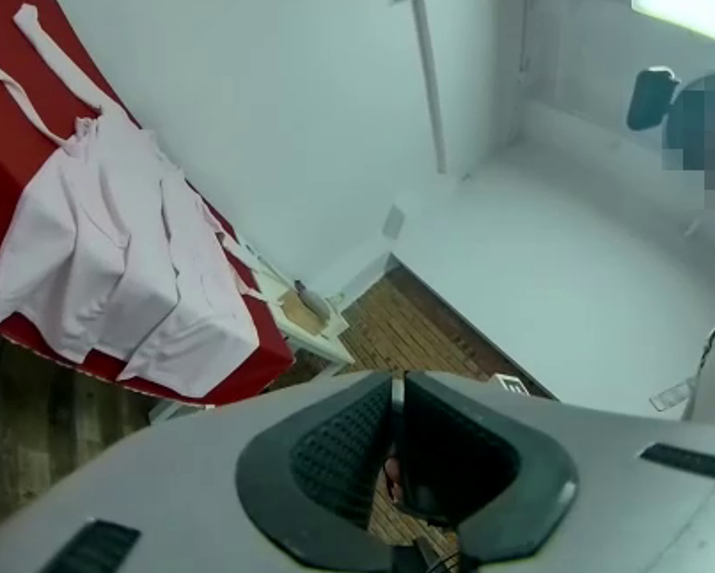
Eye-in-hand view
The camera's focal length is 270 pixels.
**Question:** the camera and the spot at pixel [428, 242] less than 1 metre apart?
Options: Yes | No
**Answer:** No

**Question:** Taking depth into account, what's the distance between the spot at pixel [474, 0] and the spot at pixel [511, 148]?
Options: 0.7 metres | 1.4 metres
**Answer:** 1.4 metres

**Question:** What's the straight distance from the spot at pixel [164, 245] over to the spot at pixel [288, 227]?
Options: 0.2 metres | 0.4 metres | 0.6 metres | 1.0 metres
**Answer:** 1.0 metres

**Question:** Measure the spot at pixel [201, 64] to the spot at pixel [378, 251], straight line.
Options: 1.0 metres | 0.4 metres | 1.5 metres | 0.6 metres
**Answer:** 1.5 metres

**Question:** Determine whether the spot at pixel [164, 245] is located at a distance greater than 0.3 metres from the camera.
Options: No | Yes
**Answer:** Yes

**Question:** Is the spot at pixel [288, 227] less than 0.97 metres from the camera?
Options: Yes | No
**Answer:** No

